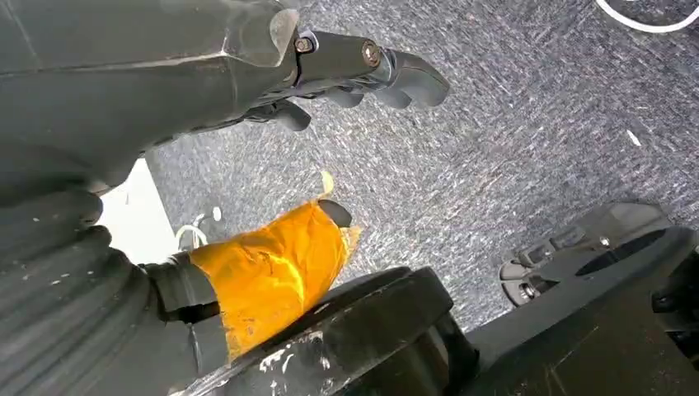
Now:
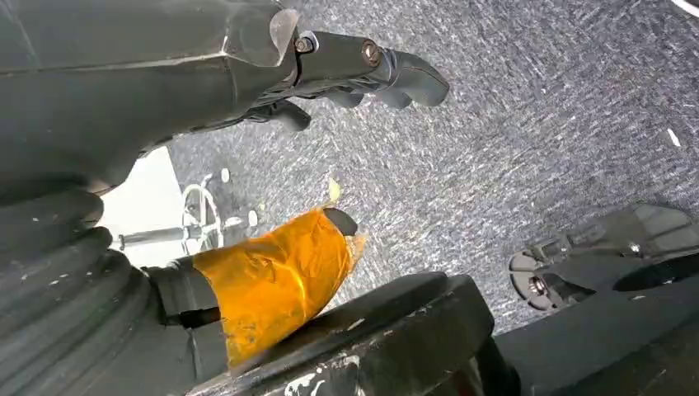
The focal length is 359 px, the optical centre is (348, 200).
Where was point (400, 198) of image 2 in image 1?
[388, 220]
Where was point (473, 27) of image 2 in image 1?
[440, 53]
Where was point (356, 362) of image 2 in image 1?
[320, 336]
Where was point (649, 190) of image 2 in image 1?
[619, 189]
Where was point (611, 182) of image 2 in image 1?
[584, 185]
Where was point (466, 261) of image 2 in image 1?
[459, 276]
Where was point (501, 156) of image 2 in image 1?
[480, 170]
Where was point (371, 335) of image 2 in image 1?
[333, 313]
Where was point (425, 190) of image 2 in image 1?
[412, 209]
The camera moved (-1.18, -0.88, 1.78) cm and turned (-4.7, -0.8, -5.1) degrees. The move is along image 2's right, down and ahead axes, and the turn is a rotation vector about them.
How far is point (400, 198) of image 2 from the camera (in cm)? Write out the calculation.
In image 1: (388, 220)
Lens distortion: small
Corrected for the turn = (388, 220) rotated by (4.7, 0.8, 5.1) degrees = (392, 194)
Parallax in x = 392 − 400 = -8 px, too small to triangulate
Depth ≈ 72.7 cm
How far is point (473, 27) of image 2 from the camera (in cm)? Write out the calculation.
In image 1: (440, 53)
Lens distortion: small
Corrected for the turn = (440, 53) rotated by (4.7, 0.8, 5.1) degrees = (464, 26)
Parallax in x = 464 − 473 = -9 px, too small to triangulate
Depth ≈ 61.4 cm
